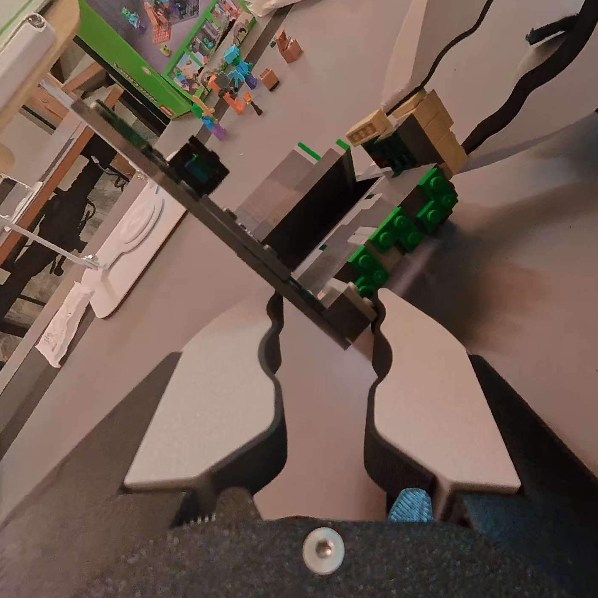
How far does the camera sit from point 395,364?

8.6 cm

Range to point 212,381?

8.4 cm

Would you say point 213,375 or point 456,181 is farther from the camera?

Point 456,181

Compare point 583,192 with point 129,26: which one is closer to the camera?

Point 583,192

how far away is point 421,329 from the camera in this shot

9.9 cm

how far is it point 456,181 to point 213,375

17.6 cm

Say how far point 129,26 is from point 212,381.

57.4 cm

